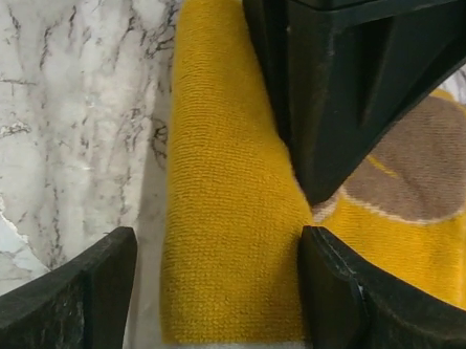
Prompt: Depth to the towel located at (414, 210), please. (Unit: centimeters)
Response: 19.2cm

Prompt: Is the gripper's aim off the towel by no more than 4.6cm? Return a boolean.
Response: false

